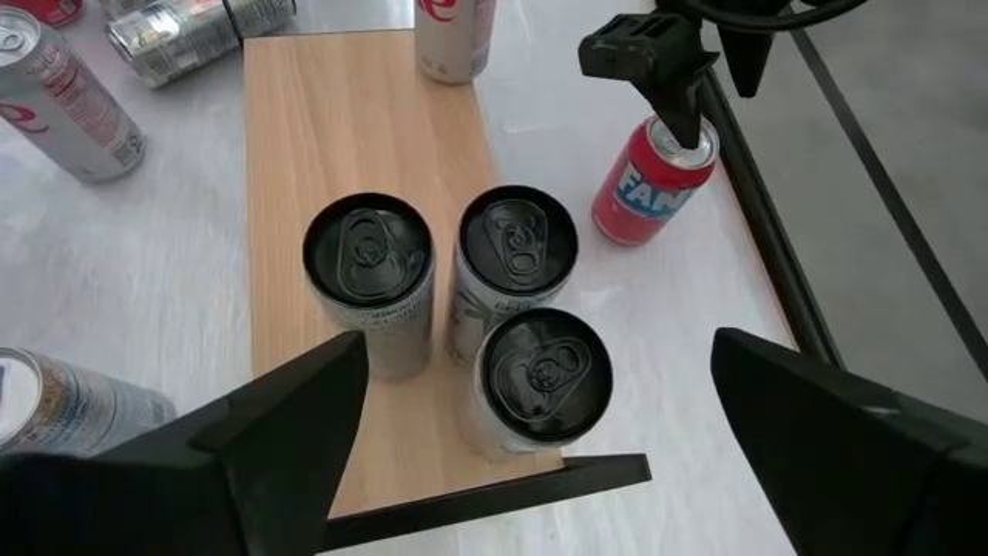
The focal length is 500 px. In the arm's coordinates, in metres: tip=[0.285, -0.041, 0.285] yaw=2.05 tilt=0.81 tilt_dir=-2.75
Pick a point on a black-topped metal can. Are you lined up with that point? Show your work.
Black-topped metal can: pixel (544, 376)
Spot straight below the gripper: (493, 434)
Gap right in the picture ~ 0.019 m
Gap up in the picture ~ 0.021 m
Picture right, in the arm's axes = (cos(yaw), sin(yaw)) = (cos(2.05), sin(2.05)) = (-0.461, 0.887)
Picture up, in the arm's axes = (-sin(yaw), cos(yaw)) = (-0.887, -0.461)
Move = gap right * picture right + gap up * picture up = 0.019 * (-0.461, 0.887) + 0.021 * (-0.887, -0.461) = (-0.027, 0.007) m
Target = tip + move = (0.285, -0.041) + (-0.027, 0.007) = (0.258, -0.034) m
Length of the move = sqrt((-0.027)**2 + 0.007**2) = 0.028 m
Lined up (within 0.02 m)? 0.028 >= 0.02, so no
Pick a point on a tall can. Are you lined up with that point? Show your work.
Tall can: pixel (659, 172)
Spot straight below the gripper: (493, 434)
Gap right in the picture ~ 0.124 m
Gap up in the picture ~ 0.194 m
Picture right, in the arm's axes = (cos(yaw), sin(yaw)) = (cos(2.05), sin(2.05)) = (-0.461, 0.887)
Picture up, in the arm's axes = (-sin(yaw), cos(yaw)) = (-0.887, -0.461)
Move = gap right * picture right + gap up * picture up = 0.124 * (-0.461, 0.887) + 0.194 * (-0.887, -0.461) = (-0.229, 0.021) m
Target = tip + move = (0.285, -0.041) + (-0.229, 0.021) = (0.056, -0.020) m
Length of the move = sqrt((-0.229)**2 + 0.021**2) = 0.230 m
Lined up (within 0.02 m)? 0.230 >= 0.02, so no
